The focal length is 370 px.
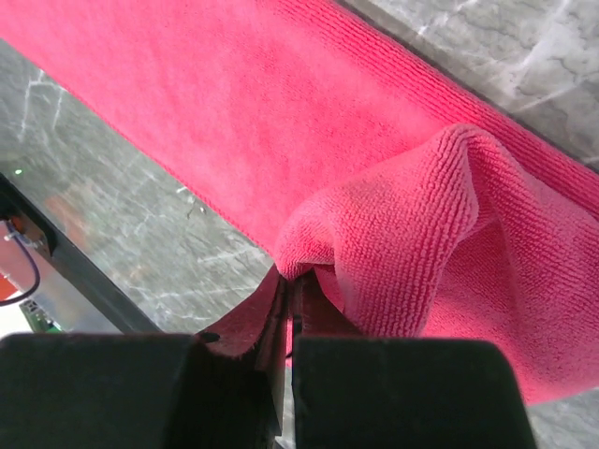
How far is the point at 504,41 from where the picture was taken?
10.5cm

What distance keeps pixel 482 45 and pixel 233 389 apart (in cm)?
11.4

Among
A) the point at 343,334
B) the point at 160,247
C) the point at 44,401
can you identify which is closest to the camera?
the point at 44,401

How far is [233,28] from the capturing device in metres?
0.144

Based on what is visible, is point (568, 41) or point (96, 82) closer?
point (568, 41)

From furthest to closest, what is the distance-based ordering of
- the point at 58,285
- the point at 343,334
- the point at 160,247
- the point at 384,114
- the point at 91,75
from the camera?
the point at 58,285 > the point at 160,247 > the point at 91,75 > the point at 384,114 > the point at 343,334

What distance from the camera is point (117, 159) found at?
26.6 centimetres

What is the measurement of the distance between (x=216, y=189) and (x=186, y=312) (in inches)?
7.64

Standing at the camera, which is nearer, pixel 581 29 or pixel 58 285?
pixel 581 29

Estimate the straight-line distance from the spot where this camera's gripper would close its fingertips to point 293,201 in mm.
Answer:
41

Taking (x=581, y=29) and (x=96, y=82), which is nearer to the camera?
(x=581, y=29)

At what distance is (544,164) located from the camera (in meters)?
0.112

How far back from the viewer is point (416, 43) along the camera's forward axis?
118 mm

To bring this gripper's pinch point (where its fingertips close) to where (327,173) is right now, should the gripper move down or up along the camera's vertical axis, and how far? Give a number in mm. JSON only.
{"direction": "up", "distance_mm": 39}

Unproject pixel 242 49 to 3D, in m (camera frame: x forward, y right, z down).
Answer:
(0.147, -0.026, -0.070)

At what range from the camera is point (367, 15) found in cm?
12.1

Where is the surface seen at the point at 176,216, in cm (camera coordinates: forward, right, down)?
(26.4, -9.4, -0.4)

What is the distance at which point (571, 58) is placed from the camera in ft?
0.325

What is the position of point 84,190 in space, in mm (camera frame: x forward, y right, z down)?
(330, -201, -29)

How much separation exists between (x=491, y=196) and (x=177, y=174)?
175mm

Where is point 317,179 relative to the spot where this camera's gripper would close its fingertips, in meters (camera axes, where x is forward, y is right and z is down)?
(0.013, 0.010, -0.038)

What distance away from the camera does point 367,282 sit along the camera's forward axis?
0.109 meters

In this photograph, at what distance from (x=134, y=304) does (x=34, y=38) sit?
299mm

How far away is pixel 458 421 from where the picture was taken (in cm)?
2.8

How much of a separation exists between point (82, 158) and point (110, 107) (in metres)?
0.101

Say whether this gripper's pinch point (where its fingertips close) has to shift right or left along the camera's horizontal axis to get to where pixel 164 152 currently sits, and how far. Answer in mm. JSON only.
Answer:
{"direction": "left", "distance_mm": 78}

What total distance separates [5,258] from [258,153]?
80.7 centimetres
